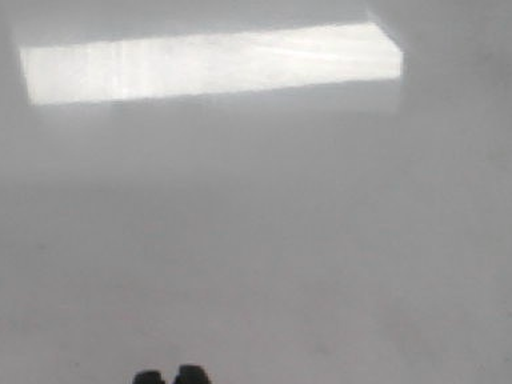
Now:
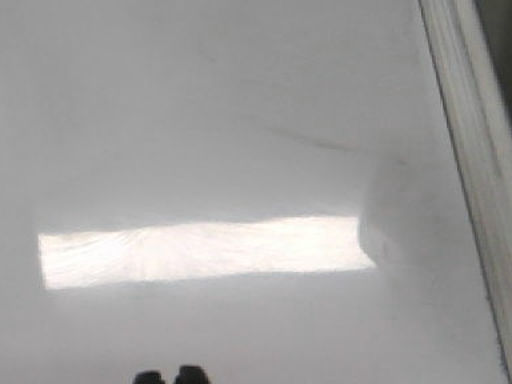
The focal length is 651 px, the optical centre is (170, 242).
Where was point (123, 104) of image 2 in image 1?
out of view
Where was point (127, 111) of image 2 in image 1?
out of view
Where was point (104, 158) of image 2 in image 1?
out of view
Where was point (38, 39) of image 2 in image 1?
out of view
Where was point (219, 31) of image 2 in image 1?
out of view
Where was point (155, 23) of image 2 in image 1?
out of view
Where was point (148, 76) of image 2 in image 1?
out of view
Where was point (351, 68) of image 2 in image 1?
out of view
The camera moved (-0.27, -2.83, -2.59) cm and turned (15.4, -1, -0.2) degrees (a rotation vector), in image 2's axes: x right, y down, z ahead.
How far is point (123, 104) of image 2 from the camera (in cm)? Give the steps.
In image 1: out of view, so can't triangulate
Depth: about 23.3 cm
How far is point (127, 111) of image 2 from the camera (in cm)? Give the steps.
In image 1: out of view, so can't triangulate
Depth: about 23.1 cm
